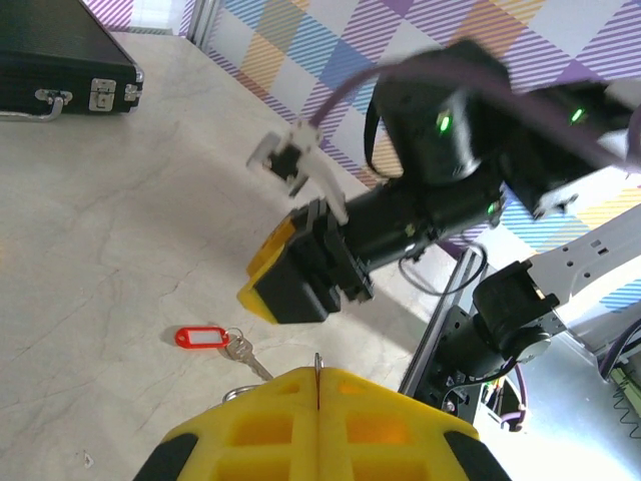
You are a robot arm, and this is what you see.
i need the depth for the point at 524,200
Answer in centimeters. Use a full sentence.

The camera is separated from the point at 524,200 by 25 centimeters.

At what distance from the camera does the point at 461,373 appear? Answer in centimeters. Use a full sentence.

Looking through the camera, the point at 461,373 is about 47 centimeters away.

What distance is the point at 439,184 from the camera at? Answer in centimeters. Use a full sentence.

The point at 439,184 is at a depth of 24 centimeters.

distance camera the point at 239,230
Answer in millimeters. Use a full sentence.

From the viewpoint of this photo, the point at 239,230 is 479 millimeters away.

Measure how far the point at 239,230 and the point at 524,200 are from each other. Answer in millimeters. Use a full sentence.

The distance separating the point at 239,230 and the point at 524,200 is roughly 322 millimeters.

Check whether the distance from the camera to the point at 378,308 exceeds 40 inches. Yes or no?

no

